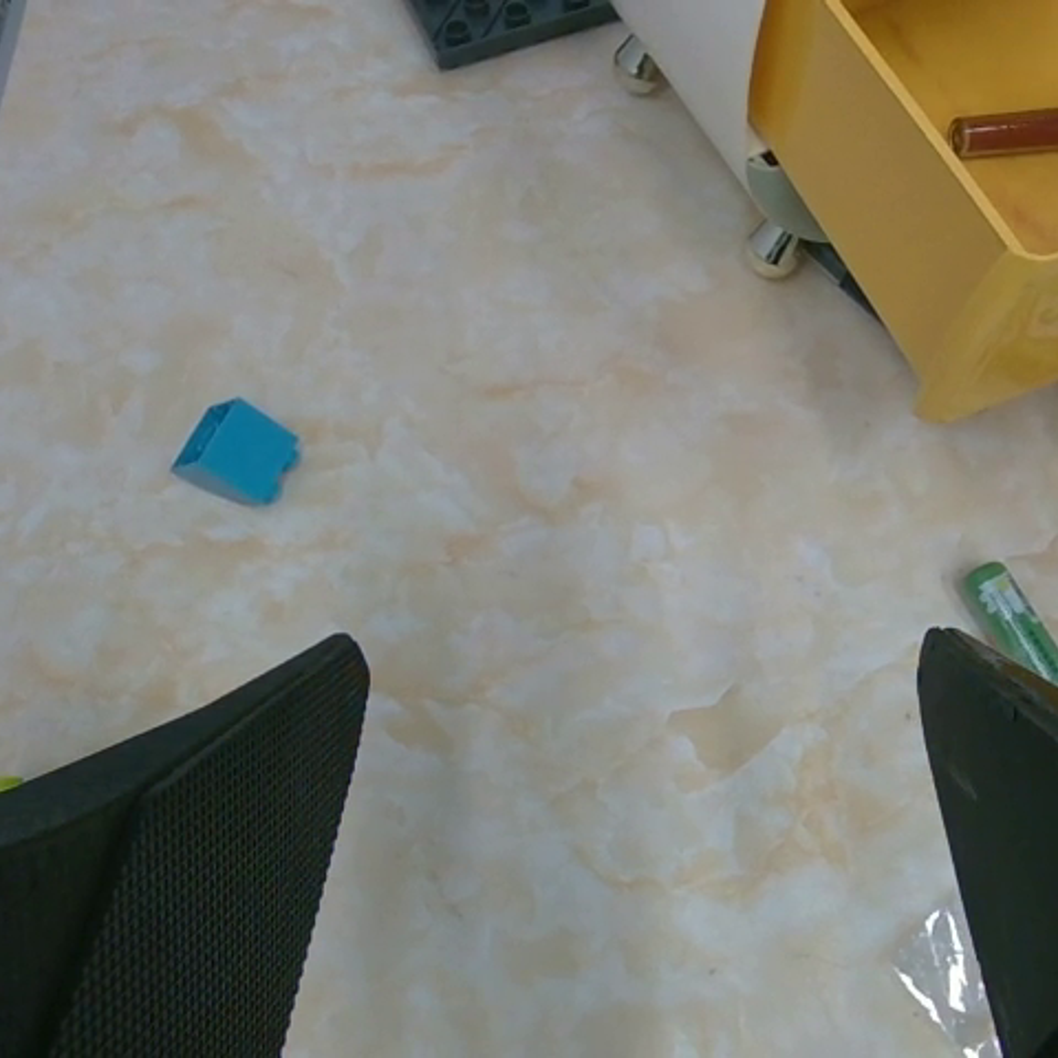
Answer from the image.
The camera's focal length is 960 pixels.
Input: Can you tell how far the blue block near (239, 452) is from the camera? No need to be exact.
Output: 37cm
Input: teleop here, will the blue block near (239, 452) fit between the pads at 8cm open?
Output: yes
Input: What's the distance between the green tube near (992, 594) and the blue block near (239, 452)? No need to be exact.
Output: 29cm
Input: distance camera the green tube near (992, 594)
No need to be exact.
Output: 36cm
